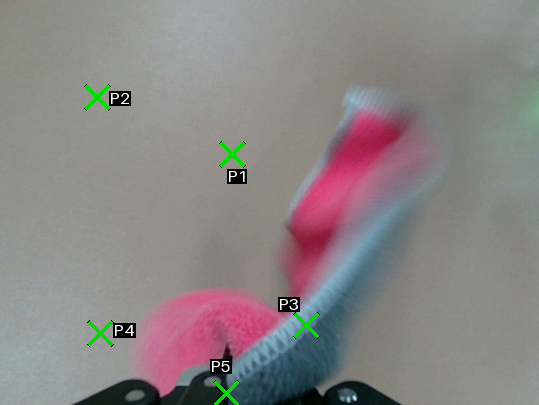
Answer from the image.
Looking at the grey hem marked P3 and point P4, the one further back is point P4.
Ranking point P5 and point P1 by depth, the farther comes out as point P1.
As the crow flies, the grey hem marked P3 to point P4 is 27.5 centimeters.
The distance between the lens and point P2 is 43.2 centimeters.
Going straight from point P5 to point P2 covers 38.5 centimeters.
